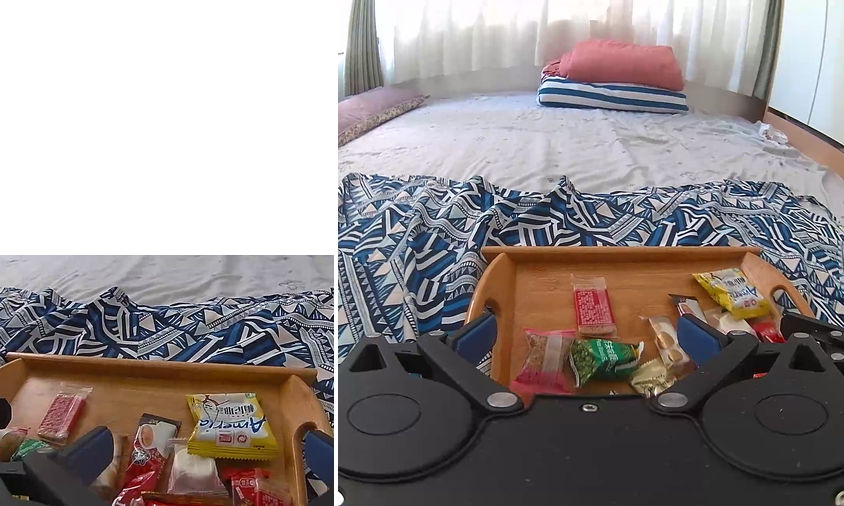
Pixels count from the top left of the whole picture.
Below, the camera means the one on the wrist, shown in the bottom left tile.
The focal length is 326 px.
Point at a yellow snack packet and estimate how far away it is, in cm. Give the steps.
Location: (232, 426)
Edges: (194, 426), (269, 426)
Size in pixels = 269 − 194 = 75 px
True size ≈ 6.5 cm
Distance from the camera = focal length × true size ÷ size in pixels = 326 × 6.5 ÷ 75 = 28.3 cm
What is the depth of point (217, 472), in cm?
23.3
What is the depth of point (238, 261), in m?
0.677
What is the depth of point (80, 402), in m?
0.311
